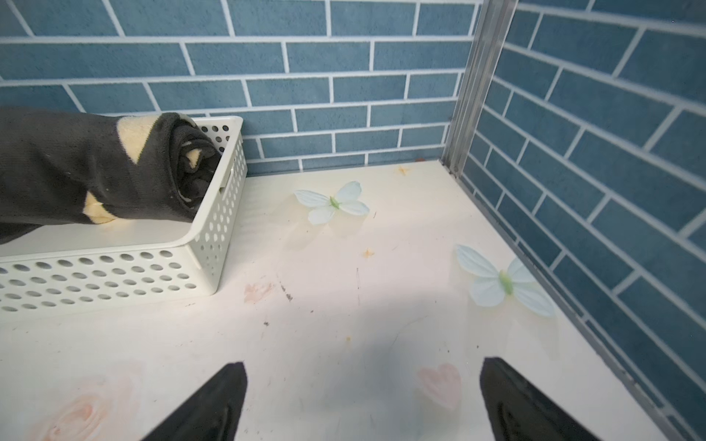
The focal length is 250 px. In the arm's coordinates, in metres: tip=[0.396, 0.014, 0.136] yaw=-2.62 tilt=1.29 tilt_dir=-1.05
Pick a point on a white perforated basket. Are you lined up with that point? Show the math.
White perforated basket: pixel (70, 268)
Going straight down, the gripper lands at: (355, 439)
Error right in the image ≈ -0.247 m
Error up in the image ≈ 0.097 m
Image right, in the arm's axes = (cos(yaw), sin(yaw)) = (cos(-2.62), sin(-2.62)) = (-0.867, -0.498)
Image up, in the arm's axes = (-sin(yaw), cos(yaw)) = (0.498, -0.867)
Move = error right · image right + error up · image up = -0.247 · (-0.867, -0.498) + 0.097 · (0.498, -0.867) = (0.262, 0.039) m
Target = tip + move = (0.396, 0.014) + (0.262, 0.039) = (0.658, 0.053) m
Distance to move = √(0.262² + 0.039²) = 0.265 m
Lined up (within 0.02 m)? 0.265 ≥ 0.02, so no
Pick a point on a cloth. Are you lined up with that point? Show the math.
Cloth: pixel (89, 169)
Going straight down, the gripper lands at: (355, 439)
Error right in the image ≈ -0.298 m
Error up in the image ≈ 0.206 m
Image right, in the arm's axes = (cos(yaw), sin(yaw)) = (cos(-2.62), sin(-2.62)) = (-0.867, -0.498)
Image up, in the arm's axes = (-sin(yaw), cos(yaw)) = (0.498, -0.867)
Move = error right · image right + error up · image up = -0.298 · (-0.867, -0.498) + 0.206 · (0.498, -0.867) = (0.361, -0.030) m
Target = tip + move = (0.396, 0.014) + (0.361, -0.030) = (0.757, -0.016) m
Distance to move = √(0.361² + (-0.030)²) = 0.362 m
Lined up (within 0.02 m)? 0.362 ≥ 0.02, so no
